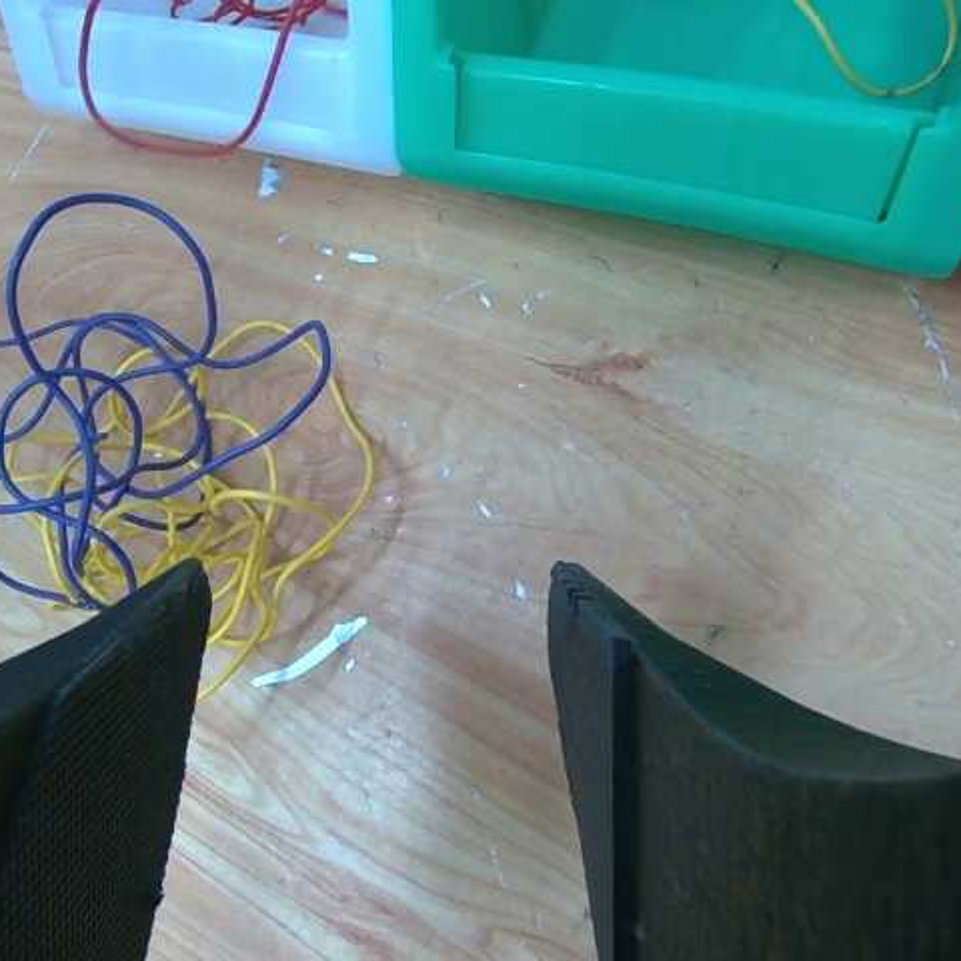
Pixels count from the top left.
Would the green plastic bin at (673, 111) be right of centre in a horizontally flipped copy of this image?
Answer: No
Right or left: which direction should I push the green plastic bin at (673, 111) to close its gap with the photo's centre line?
Answer: Left
To protect a centred gripper from the white bin at (177, 69), on which side should a bumper pad go, left or right?
Answer: Left
